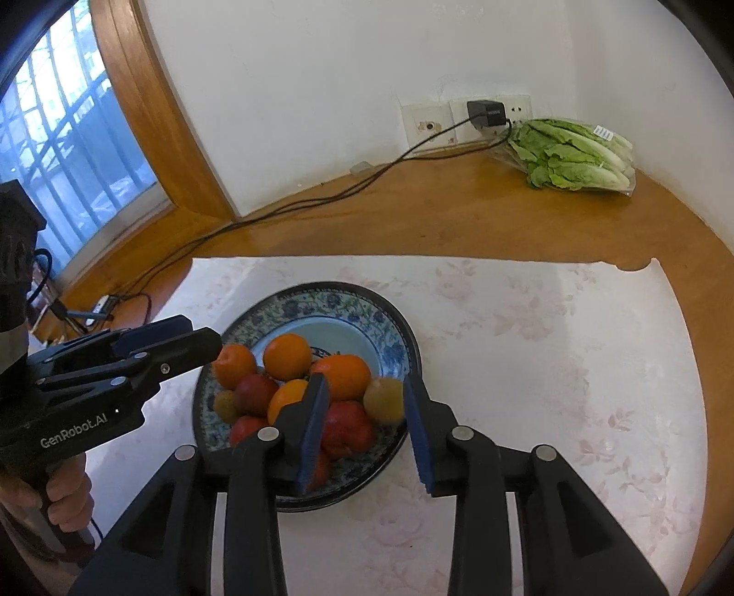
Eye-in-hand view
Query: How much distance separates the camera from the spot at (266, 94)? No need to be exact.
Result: 322 mm
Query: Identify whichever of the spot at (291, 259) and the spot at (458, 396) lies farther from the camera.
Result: the spot at (291, 259)
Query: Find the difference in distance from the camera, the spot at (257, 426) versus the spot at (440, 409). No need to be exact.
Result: 54 mm
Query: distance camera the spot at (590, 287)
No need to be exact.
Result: 181 mm
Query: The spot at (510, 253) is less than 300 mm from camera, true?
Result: yes
